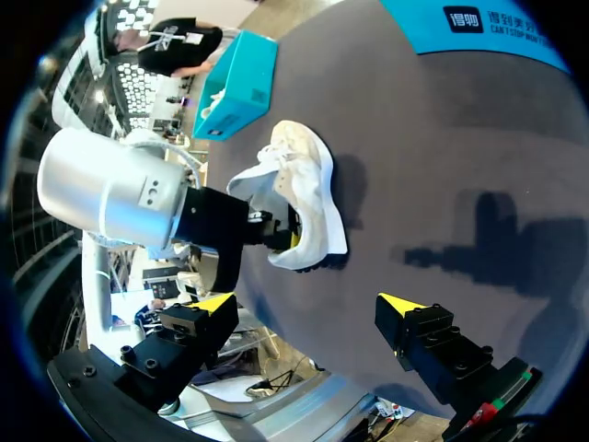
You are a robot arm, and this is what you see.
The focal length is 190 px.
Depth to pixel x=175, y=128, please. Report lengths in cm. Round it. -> 578 centimeters.
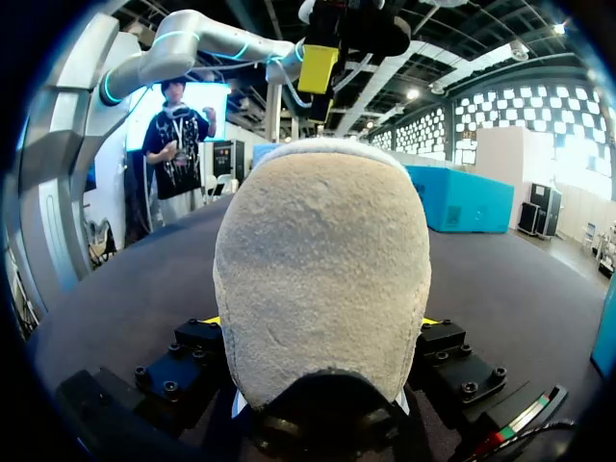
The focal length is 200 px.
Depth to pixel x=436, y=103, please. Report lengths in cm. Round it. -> 487 centimeters.
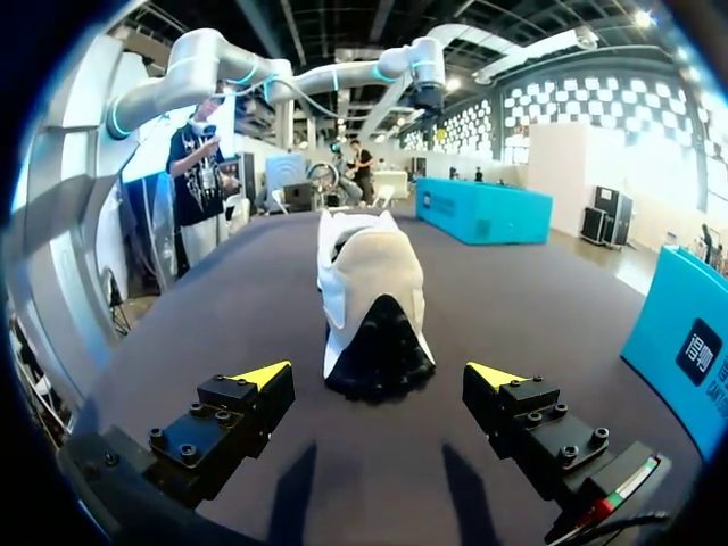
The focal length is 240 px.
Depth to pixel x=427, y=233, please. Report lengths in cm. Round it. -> 61 centimeters.
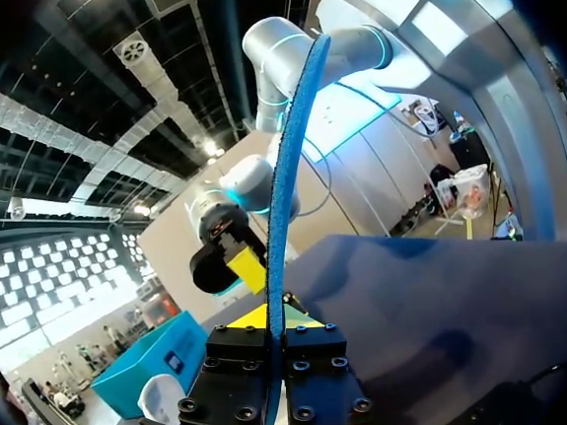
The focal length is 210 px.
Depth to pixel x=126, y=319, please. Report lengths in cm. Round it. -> 463 centimeters.
